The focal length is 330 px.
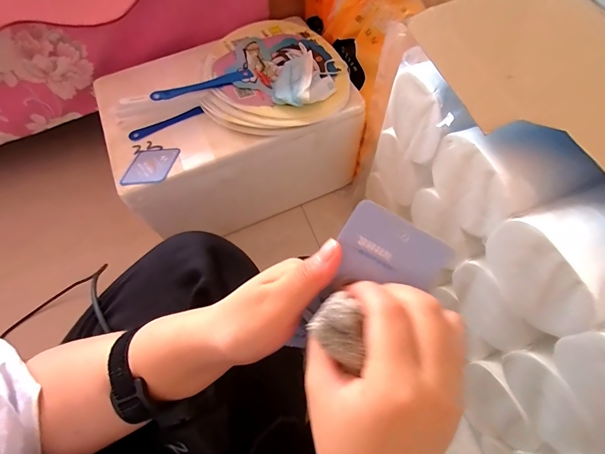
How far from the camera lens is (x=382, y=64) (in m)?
0.413

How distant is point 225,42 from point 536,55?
434 millimetres

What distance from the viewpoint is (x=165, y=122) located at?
482mm

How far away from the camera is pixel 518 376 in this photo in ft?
1.073

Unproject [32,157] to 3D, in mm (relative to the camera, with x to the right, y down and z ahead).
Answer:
(-532, -136, 651)

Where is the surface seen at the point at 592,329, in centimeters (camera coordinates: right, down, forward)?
(20.4, 7.2, 23.3)

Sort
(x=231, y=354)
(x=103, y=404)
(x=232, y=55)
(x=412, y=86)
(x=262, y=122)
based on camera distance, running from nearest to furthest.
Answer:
(x=231, y=354)
(x=103, y=404)
(x=412, y=86)
(x=262, y=122)
(x=232, y=55)

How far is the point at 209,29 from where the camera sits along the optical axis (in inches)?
21.48

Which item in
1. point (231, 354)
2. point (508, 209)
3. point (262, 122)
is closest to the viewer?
point (231, 354)

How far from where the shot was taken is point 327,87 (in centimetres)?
45.4

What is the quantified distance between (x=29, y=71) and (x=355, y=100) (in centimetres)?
51.5

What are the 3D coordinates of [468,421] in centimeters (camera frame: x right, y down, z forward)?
(23.7, 27.8, 47.3)

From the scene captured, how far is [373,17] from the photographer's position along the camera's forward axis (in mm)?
467

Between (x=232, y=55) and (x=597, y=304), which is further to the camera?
(x=232, y=55)

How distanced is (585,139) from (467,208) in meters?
0.103

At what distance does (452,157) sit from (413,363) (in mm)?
222

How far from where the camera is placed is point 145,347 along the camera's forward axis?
23.3cm

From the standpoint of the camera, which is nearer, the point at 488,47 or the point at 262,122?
the point at 488,47

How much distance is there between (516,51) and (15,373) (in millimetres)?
466

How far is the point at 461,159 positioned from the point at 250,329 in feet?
0.775

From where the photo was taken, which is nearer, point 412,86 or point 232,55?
point 412,86

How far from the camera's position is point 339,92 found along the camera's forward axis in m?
0.473

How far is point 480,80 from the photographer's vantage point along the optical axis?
0.262 meters
